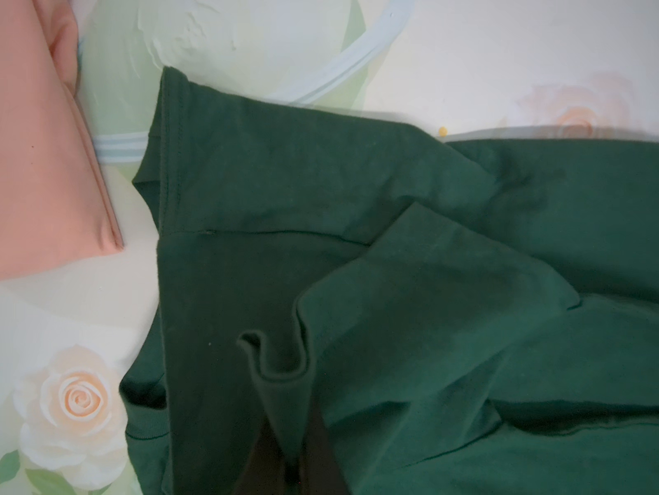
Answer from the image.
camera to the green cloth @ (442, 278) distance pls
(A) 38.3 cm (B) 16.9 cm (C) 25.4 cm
B
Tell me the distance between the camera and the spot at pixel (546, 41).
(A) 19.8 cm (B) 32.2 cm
A
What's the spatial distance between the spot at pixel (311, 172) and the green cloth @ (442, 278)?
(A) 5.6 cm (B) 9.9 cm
B
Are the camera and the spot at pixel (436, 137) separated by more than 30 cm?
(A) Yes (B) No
B
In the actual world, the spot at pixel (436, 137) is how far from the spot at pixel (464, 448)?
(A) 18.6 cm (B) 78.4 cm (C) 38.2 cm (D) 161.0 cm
A
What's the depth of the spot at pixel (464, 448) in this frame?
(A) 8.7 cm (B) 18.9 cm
B
